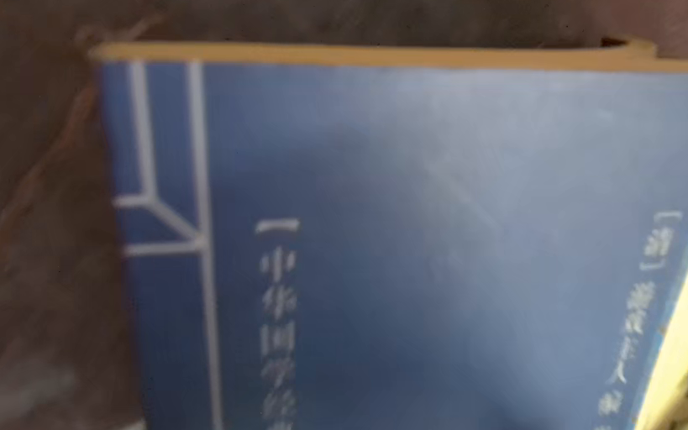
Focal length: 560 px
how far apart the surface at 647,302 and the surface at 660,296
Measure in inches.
0.1 inches.
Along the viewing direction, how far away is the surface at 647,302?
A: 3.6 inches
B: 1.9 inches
A
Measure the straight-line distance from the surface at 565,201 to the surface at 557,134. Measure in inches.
0.4 inches.
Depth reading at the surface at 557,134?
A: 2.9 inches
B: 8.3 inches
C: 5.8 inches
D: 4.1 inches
A
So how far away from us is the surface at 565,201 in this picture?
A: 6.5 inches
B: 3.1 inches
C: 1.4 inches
B
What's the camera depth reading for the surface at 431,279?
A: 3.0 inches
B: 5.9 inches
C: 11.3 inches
A
